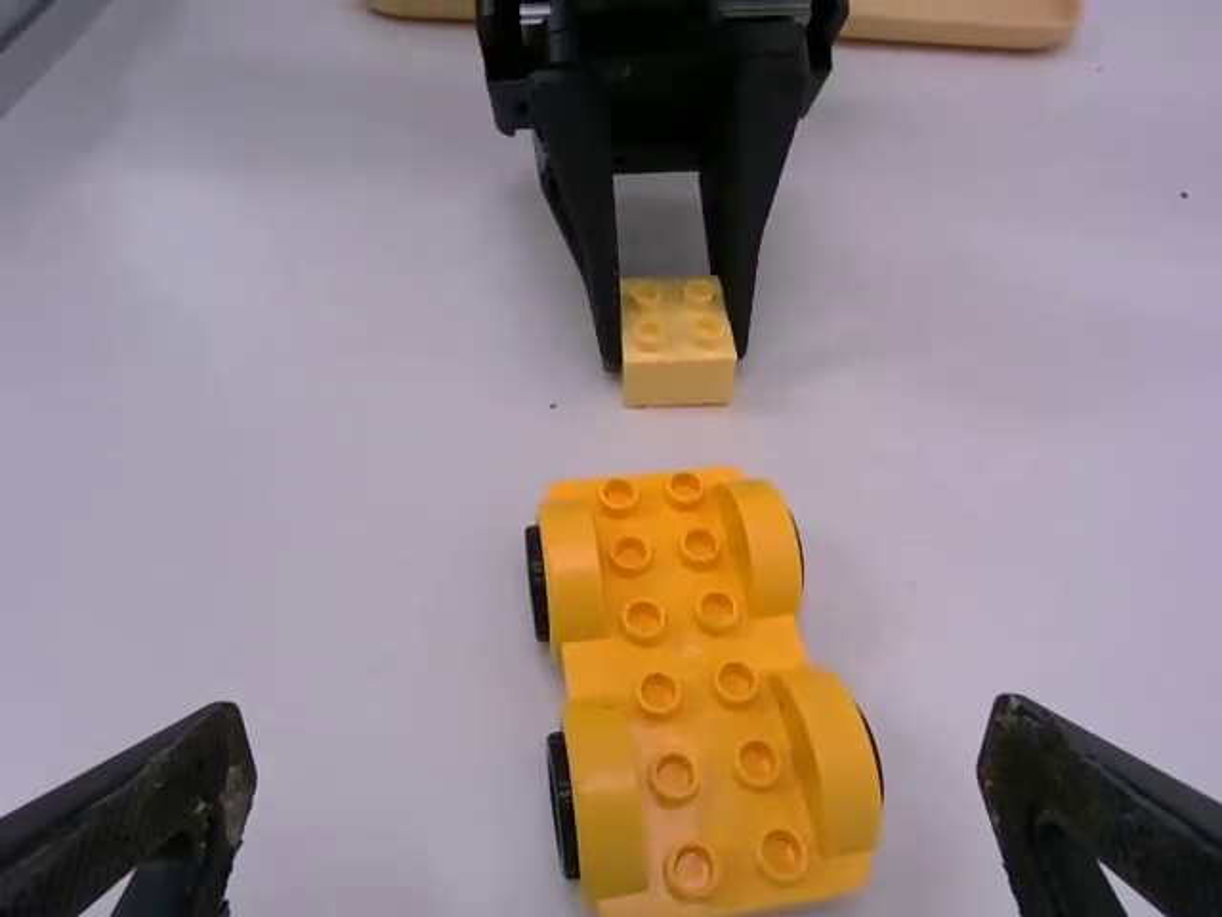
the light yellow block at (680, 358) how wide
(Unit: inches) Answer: Around 1.2 in
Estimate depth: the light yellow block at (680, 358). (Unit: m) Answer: Around 0.213 m
